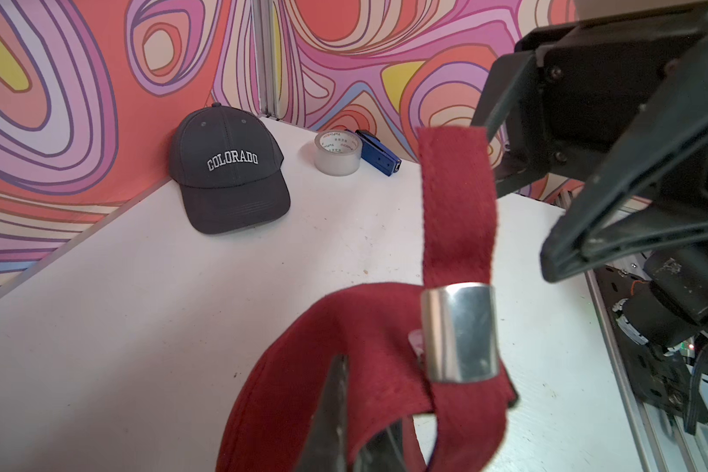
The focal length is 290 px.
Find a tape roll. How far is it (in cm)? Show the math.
Position in the image: (336, 145)
Edges: (315, 152), (361, 152)
Size in the image = 361 - 315 = 46 px
True size ≈ 9.0 cm
Distance from the camera = focal length × true size / size in the image = 290 × 9.0 / 46 = 56.7 cm
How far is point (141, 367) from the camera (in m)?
0.305
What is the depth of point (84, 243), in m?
0.408
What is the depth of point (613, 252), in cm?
10.7
